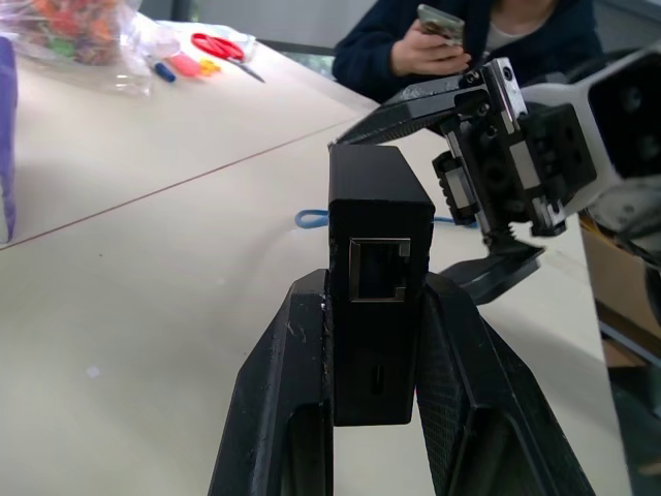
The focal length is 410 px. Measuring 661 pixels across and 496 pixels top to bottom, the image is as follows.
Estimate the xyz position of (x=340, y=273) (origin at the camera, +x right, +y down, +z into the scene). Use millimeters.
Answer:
(1, 4, 81)

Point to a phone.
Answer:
[442,21]

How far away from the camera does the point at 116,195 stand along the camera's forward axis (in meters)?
0.270

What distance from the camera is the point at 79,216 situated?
0.243 meters

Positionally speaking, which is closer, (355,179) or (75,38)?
(355,179)

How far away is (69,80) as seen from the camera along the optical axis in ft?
1.150

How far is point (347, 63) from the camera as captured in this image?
771 millimetres

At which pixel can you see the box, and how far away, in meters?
[374, 258], 0.080 meters

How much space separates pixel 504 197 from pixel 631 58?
63mm

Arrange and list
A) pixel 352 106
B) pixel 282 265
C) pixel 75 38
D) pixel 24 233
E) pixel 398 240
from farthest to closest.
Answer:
pixel 352 106 > pixel 75 38 > pixel 282 265 > pixel 24 233 > pixel 398 240

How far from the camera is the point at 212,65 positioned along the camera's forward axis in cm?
53.1

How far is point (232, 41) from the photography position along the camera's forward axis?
0.640m

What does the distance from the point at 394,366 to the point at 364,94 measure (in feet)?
2.574

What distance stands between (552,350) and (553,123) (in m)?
0.212

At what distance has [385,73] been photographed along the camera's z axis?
741 millimetres

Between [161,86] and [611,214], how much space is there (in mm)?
414

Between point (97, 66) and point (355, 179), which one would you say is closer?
point (355, 179)

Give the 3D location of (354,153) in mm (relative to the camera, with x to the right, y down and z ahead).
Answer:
(5, -25, 105)

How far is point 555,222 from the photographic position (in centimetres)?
15.2
